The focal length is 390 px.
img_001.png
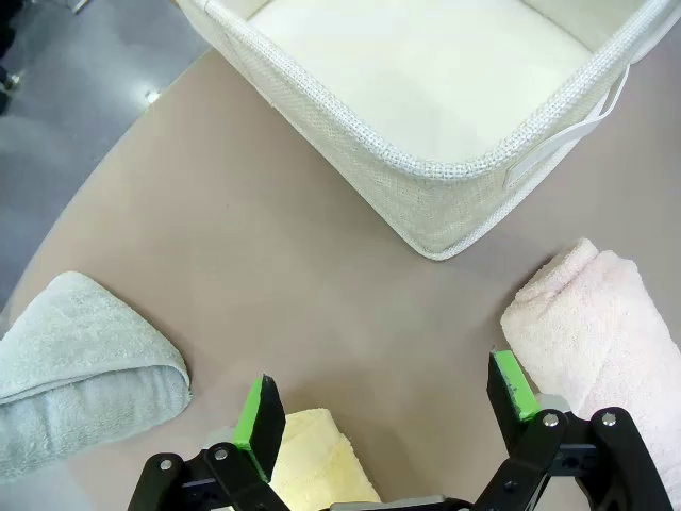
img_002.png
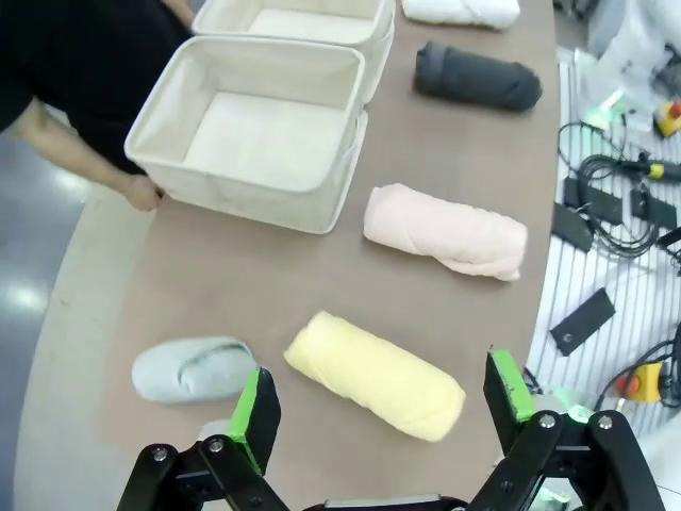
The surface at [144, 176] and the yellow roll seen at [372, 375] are 62.9 centimetres apart.
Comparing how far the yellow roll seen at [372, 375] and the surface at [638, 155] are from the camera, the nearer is the yellow roll seen at [372, 375].
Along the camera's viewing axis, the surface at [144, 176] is 73.6 centimetres out.
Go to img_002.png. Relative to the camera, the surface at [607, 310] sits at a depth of 61.0 centimetres.
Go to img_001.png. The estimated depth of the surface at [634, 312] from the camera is 15.0 centimetres.
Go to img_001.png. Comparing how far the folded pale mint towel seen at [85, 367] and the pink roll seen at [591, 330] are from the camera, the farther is the folded pale mint towel.
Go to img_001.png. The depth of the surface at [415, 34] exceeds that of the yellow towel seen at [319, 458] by 6.8 centimetres.
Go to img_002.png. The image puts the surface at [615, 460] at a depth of 6.7 centimetres.
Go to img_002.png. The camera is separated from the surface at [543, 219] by 53.0 centimetres.
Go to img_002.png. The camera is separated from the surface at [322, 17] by 63.6 centimetres.
